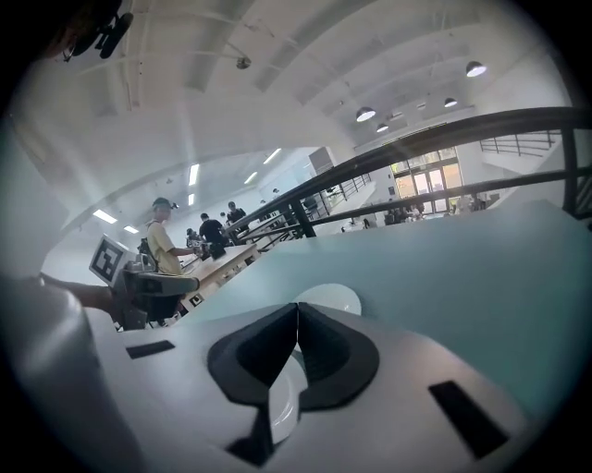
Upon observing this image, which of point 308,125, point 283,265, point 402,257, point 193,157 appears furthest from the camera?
point 308,125

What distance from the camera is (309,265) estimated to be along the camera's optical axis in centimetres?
45.3

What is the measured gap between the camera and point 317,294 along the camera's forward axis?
0.292 meters

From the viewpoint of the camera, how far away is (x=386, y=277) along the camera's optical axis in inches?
10.07

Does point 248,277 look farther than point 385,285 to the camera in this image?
Yes

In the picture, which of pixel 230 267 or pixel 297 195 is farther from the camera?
pixel 230 267

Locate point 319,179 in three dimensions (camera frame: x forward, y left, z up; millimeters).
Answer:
(668, -110, 283)

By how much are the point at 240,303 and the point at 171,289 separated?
27.1cm

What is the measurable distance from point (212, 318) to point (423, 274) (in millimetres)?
592

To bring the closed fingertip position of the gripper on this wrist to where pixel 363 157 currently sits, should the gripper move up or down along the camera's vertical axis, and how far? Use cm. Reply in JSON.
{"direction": "up", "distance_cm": 37.4}

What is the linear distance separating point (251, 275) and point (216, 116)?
9.861 feet

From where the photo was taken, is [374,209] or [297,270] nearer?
[297,270]

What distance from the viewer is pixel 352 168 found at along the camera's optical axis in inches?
21.12

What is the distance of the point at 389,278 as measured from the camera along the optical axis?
248 mm

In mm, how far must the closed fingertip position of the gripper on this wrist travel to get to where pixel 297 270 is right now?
360

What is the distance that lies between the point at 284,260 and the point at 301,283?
0.713 feet

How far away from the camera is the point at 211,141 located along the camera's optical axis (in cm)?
189.4

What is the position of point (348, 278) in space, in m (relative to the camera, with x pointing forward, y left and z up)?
(0.311, -0.119, -0.101)

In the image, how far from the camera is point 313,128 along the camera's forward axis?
3.848m

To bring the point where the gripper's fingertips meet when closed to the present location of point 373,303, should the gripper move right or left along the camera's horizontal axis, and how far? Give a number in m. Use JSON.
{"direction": "right", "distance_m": 0.142}

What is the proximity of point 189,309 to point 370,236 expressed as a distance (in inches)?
54.09

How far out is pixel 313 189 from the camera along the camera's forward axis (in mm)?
725

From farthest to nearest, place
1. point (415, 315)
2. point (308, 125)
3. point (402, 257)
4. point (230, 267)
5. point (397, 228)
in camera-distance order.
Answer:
point (308, 125) → point (230, 267) → point (397, 228) → point (402, 257) → point (415, 315)

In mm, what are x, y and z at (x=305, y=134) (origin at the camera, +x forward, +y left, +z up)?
(3624, -240, 3031)

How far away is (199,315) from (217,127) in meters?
2.920

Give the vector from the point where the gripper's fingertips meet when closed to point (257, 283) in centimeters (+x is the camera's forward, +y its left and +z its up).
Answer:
(39.1, 14.3, -12.4)

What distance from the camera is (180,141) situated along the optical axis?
60.73 inches
